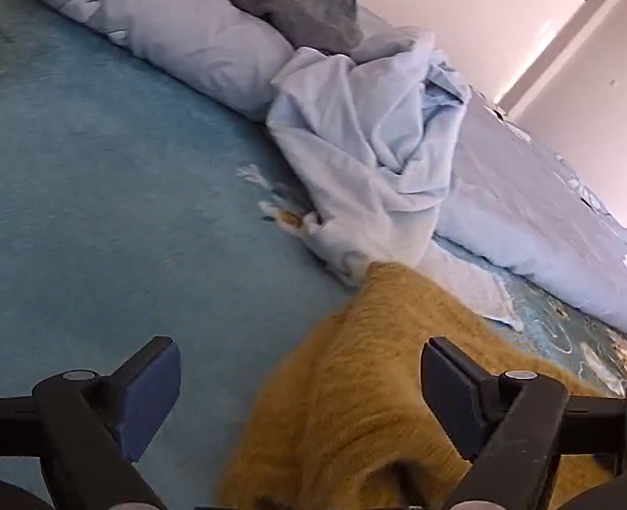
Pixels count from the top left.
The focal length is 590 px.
- What is the distance between the camera and the point at (535, 462)? Roughly is fine.
- 74 millimetres or so.
- What is the distance between the camera and the point at (0, 320)? Roughly is fine.
- 221 millimetres or so.
- What is the distance between the camera and the point at (281, 180)? Roughly is fine.
- 501 millimetres or so.
- What is the distance between the camera and the point at (362, 222)? Roughly is fine.
- 440 millimetres or so.
- What is the distance between the camera and the point at (543, 353)? Roughly is fine.
- 586 millimetres or so.
- What is the distance between the camera and the point at (595, 342)? Roughly is fine.
- 734 millimetres or so.
- Is the camera more than 800 millimetres away from the point at (53, 130)?
- no
